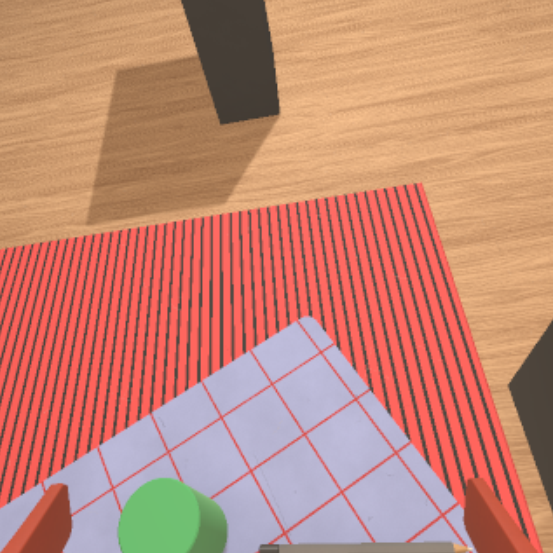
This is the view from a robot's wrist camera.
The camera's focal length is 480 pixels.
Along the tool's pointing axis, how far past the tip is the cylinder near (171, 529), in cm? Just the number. 16.9
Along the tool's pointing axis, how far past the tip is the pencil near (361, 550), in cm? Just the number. 19.3
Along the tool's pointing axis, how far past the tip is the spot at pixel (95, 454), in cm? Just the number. 27.7
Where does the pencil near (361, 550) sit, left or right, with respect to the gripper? right
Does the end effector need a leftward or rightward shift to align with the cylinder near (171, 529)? left
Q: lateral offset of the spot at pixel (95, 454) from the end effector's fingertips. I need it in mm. 148 left
